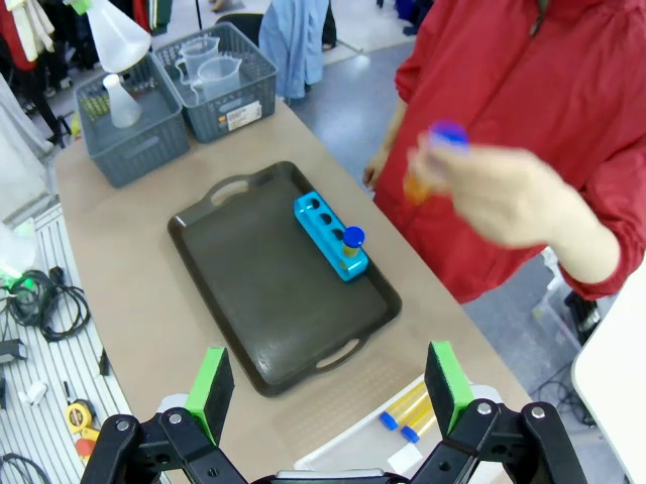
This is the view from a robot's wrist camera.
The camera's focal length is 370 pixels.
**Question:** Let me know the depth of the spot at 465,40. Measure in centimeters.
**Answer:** 46.7 centimeters.

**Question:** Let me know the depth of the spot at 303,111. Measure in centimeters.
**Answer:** 211.1 centimeters.

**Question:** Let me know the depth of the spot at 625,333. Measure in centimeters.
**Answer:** 63.3 centimeters.

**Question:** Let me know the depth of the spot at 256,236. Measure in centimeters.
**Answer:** 68.4 centimeters.

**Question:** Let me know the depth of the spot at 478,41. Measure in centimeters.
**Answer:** 44.8 centimeters.

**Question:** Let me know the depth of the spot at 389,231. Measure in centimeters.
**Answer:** 70.4 centimeters.

